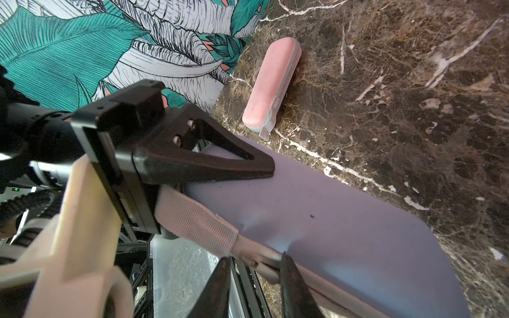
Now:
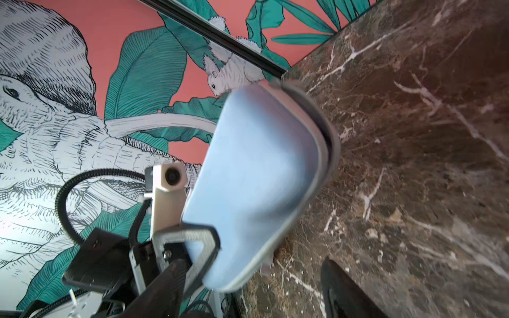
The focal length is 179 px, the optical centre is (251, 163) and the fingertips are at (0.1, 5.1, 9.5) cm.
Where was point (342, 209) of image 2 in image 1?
[395, 76]
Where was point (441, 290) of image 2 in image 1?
[503, 160]
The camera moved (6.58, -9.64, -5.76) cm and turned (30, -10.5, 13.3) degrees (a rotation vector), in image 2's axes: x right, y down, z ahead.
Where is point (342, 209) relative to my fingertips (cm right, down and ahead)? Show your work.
In image 1: (395, 76)
Lens distortion: small, but non-square pixels can throw off triangulation
Estimated depth ≈ 28.2 cm
Right of the camera ≈ 14.3 cm
Down from the camera ≈ 6.8 cm
Offset = (right, down, depth) − fingertips = (14.3, 6.8, 28.2) − (0.1, 5.1, 9.5) = (14.2, 1.7, 18.7) cm
Between the fingers? no
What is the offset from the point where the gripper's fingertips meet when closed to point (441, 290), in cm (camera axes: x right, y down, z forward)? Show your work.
In image 1: (503, 160)
Lens distortion: small
Without the rotation = (503, 160) rotated by (-30, 10.5, -13.3) degrees = (654, 185)
Parallax in x = 654 − 441 = 213 px
Pixels from centre = 654 − 251 = 403 px
Depth = (focal length × move right − pixels from centre × move ahead) / parallax = (179 × 6.58 − 403 × (-5.76)) / 213 = (1177.82 − (-2321.28)) / 213 = 3499.1 / 213 = 16.4 cm
Right of the camera ≈ 17.5 cm
Down from the camera ≈ 10.9 cm
Offset = (right, down, depth) − fingertips = (17.5, 10.9, 16.4) − (0.1, 5.1, 9.5) = (17.4, 5.8, 6.9) cm
Between the fingers? no
